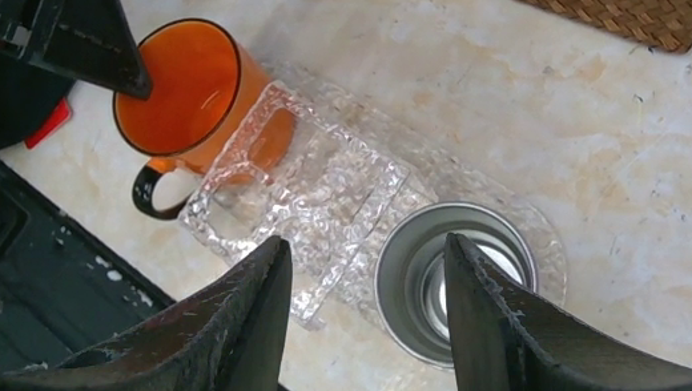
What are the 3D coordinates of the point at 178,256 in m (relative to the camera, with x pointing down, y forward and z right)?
(0.043, 0.423, -0.119)

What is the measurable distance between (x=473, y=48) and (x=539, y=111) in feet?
0.213

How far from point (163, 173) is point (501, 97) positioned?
0.220 m

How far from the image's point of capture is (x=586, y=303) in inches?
13.02

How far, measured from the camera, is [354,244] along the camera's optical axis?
29.2 cm

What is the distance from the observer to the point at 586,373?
0.214ft

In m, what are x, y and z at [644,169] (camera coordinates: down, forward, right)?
(-0.016, 0.337, 0.181)

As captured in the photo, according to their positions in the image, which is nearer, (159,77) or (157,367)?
(157,367)

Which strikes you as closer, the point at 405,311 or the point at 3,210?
the point at 405,311

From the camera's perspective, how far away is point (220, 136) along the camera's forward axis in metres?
0.328

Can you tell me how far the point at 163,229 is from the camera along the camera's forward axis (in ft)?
1.417

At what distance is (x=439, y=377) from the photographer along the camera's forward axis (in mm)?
348

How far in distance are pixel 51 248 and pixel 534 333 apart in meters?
0.454

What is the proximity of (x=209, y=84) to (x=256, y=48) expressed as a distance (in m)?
0.072

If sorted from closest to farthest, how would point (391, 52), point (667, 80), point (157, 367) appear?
point (157, 367)
point (667, 80)
point (391, 52)

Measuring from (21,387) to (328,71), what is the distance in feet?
1.288

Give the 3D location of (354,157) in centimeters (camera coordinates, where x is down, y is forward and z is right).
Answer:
(-2.1, 31.1, 0.5)

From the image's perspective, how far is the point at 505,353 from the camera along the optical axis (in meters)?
0.081

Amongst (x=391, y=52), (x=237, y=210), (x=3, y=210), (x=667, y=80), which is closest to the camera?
(x=237, y=210)

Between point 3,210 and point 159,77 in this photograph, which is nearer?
point 159,77

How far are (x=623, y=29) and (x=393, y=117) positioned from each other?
0.519 ft

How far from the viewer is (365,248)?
0.965 feet

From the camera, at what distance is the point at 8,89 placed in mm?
497
